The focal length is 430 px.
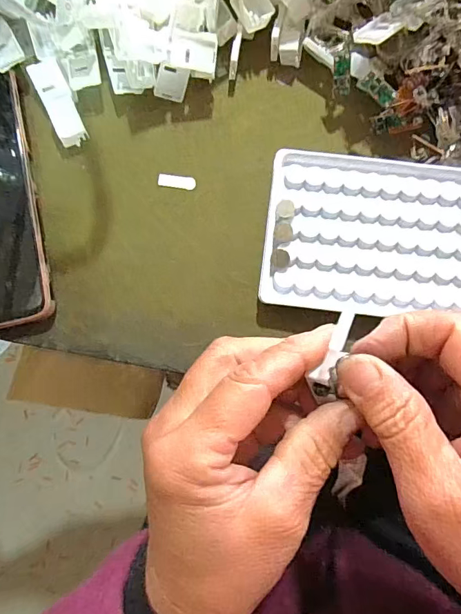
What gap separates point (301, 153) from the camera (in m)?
0.260

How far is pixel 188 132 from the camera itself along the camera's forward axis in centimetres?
28.1

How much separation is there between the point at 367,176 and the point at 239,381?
15.7cm

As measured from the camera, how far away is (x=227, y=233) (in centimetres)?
27.0

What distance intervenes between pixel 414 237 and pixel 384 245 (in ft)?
0.061

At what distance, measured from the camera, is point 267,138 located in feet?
0.907

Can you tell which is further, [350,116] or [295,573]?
[295,573]

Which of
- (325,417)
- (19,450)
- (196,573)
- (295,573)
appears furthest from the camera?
(19,450)

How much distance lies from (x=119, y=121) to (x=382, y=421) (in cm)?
23.8

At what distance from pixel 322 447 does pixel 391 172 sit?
0.557 feet

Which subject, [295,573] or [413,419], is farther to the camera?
[295,573]

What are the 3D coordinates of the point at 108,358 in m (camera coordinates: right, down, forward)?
(-0.073, 0.031, 0.260)

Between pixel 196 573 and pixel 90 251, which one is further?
pixel 90 251

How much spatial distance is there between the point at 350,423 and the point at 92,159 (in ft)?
0.726

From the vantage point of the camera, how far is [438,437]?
0.549 feet

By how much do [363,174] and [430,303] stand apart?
0.281ft

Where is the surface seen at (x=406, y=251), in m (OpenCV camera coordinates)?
(0.105, -0.033, 0.256)

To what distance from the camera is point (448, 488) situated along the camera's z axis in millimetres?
156

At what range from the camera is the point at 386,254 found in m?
0.255

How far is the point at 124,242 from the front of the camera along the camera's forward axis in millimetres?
267

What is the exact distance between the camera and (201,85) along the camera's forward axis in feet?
0.922

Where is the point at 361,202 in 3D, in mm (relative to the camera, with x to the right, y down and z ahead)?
(78, -63, 258)

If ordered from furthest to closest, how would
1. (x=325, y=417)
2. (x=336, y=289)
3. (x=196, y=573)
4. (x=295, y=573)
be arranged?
(x=295, y=573)
(x=336, y=289)
(x=325, y=417)
(x=196, y=573)
